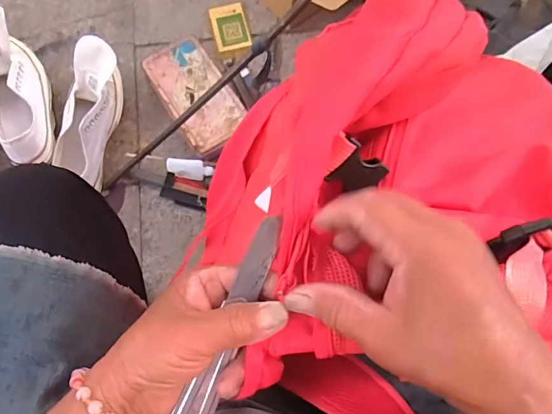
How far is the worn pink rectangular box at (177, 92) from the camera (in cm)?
79.7
